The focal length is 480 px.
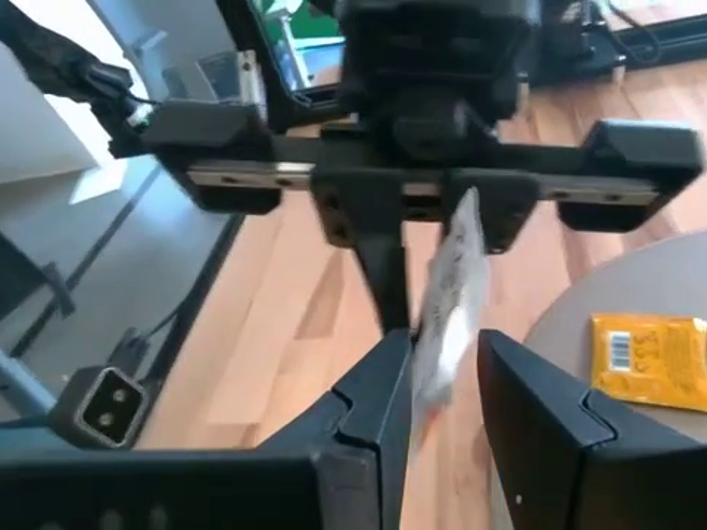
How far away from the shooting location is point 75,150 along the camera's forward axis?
9.039 feet

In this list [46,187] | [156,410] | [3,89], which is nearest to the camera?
[156,410]

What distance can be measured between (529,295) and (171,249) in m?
2.168

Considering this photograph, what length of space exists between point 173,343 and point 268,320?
3.32 inches

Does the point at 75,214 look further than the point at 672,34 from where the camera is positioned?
Yes

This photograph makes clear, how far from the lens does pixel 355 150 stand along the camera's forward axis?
0.164 m

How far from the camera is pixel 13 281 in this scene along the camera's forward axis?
7.210ft

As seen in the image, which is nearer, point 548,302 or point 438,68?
point 438,68

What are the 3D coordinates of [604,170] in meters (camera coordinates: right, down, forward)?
(0.086, -0.033, 0.154)

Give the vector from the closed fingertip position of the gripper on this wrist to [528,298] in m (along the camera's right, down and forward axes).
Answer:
(0.106, 0.006, 0.231)

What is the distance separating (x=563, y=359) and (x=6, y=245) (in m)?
2.450

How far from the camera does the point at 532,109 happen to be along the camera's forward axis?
0.515 meters

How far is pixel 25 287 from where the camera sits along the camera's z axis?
2.242 metres

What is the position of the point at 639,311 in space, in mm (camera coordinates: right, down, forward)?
(193, 31, 300)

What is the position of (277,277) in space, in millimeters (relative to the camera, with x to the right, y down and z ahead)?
(-68, 11, 446)

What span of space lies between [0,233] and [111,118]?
6.004 ft

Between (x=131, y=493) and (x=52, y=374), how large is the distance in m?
2.189

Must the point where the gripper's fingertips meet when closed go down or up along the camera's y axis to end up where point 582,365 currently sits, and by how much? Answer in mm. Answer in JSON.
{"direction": "down", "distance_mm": 45}

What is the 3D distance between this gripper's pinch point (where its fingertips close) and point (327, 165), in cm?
7.9

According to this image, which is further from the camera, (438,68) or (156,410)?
(156,410)

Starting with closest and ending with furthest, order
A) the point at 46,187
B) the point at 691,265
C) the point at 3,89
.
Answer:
1. the point at 691,265
2. the point at 3,89
3. the point at 46,187

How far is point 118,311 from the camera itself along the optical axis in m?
2.061

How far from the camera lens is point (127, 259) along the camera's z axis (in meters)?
2.328

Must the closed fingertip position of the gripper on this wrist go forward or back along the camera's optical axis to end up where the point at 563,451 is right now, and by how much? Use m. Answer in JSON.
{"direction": "back", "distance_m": 0.048}

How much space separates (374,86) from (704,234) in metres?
0.306

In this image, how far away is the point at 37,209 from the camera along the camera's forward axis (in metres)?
2.981

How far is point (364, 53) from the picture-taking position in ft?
0.499
